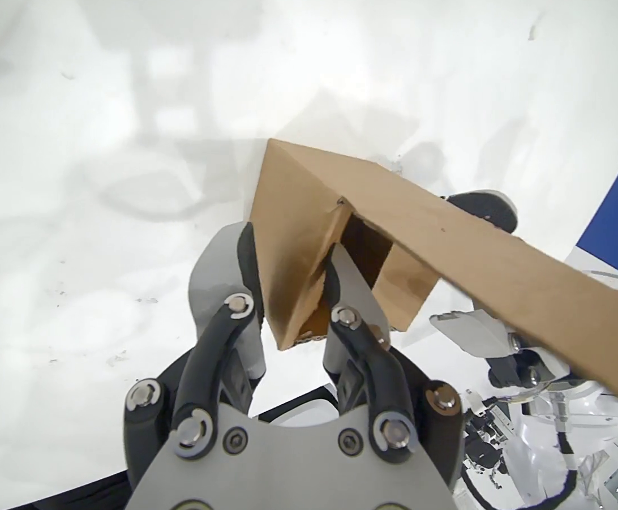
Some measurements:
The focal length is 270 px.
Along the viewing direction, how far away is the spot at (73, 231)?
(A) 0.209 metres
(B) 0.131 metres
B
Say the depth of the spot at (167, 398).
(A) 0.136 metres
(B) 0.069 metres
B
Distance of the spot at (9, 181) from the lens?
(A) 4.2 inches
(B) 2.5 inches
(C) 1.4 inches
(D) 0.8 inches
A
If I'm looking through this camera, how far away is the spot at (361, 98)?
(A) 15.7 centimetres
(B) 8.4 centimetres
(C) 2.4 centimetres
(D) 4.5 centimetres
A
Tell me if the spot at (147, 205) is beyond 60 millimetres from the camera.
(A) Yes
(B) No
A
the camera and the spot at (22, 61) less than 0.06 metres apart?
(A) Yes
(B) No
B
